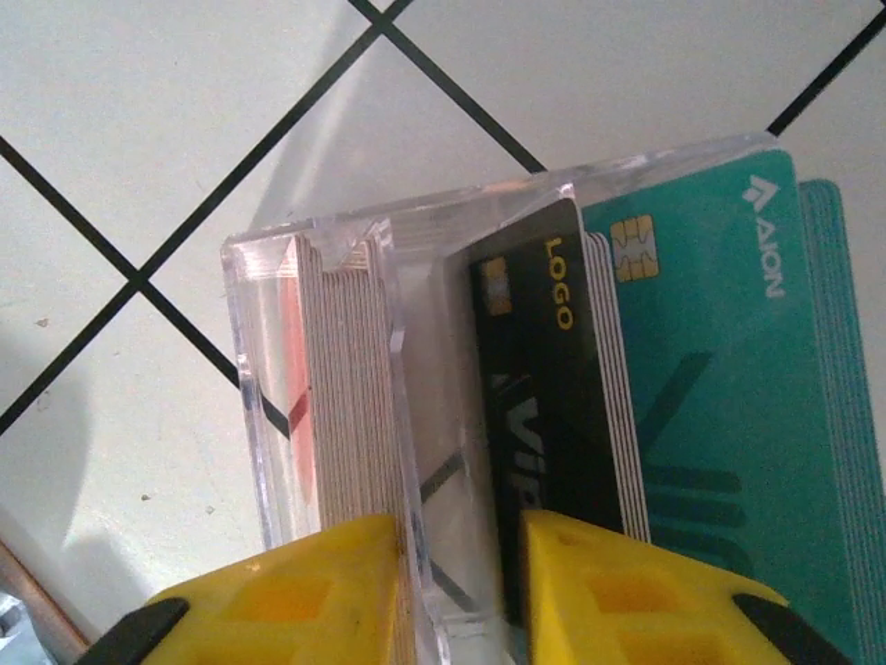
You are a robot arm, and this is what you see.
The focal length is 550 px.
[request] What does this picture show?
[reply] Two yellow gripper fingers are over a clear plastic holder with stacks of cards in it, including black ones and teal ones.
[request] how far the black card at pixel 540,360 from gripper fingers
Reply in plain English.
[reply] About 4 cm straight-line.
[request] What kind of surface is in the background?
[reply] It is a surface of white tiles with dark lines between them.
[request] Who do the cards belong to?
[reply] Can't tell from the photo.
